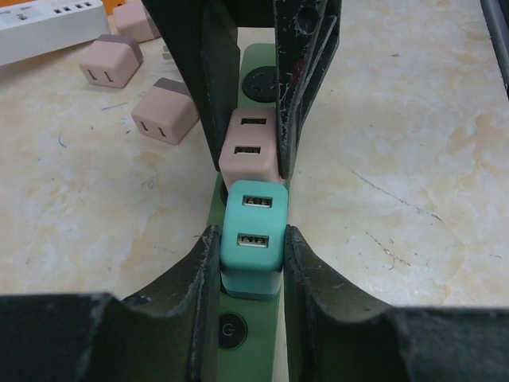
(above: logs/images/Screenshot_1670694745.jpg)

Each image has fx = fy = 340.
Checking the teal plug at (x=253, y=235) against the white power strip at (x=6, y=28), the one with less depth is the teal plug.
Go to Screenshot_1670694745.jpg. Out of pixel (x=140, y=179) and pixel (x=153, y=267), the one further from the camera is pixel (x=140, y=179).
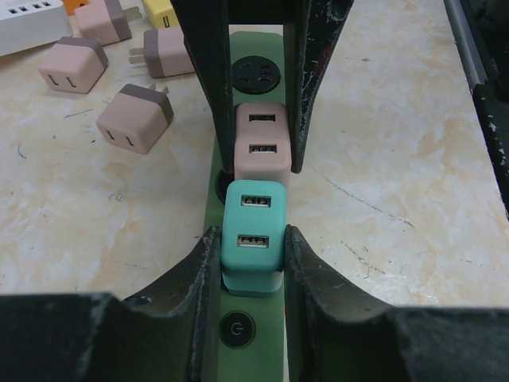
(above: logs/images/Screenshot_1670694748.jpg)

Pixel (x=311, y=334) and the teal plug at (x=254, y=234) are 3 inches apart.
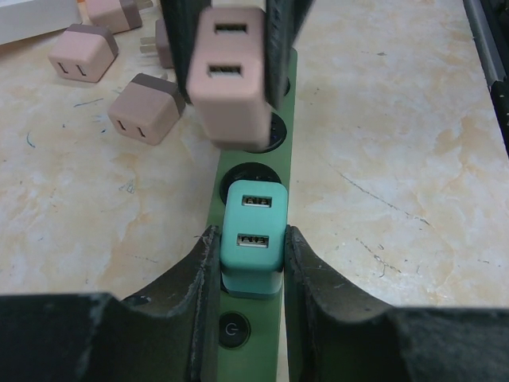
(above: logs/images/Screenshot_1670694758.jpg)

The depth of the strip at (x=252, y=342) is 6 inches.
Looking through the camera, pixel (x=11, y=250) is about 9 inches away.
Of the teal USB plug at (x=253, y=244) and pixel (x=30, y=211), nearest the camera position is the teal USB plug at (x=253, y=244).
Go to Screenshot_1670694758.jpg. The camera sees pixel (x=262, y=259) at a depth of 5 inches.
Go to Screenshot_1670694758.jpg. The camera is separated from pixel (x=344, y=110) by 11 inches.
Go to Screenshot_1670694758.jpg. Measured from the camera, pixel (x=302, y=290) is 3 inches away.
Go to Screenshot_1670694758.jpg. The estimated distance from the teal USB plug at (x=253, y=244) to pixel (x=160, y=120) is 6 inches.
